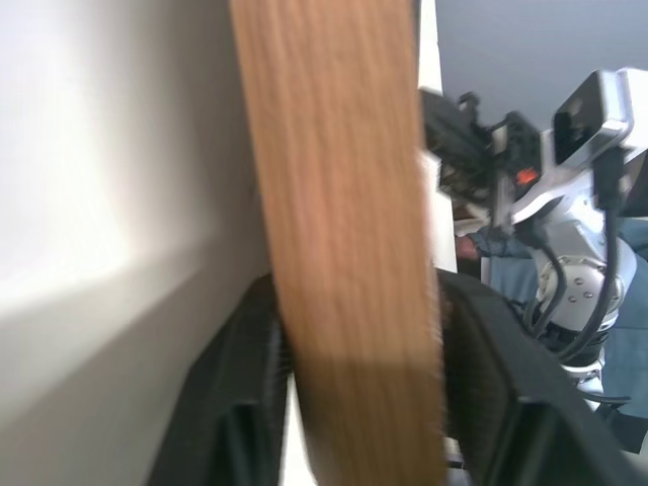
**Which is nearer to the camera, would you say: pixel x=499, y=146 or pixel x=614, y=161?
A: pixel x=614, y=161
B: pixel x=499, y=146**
A

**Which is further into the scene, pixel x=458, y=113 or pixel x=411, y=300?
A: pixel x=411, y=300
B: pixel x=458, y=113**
B

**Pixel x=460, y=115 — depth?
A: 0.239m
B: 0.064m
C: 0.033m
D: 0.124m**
A

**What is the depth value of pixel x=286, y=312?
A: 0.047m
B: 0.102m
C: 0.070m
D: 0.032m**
C

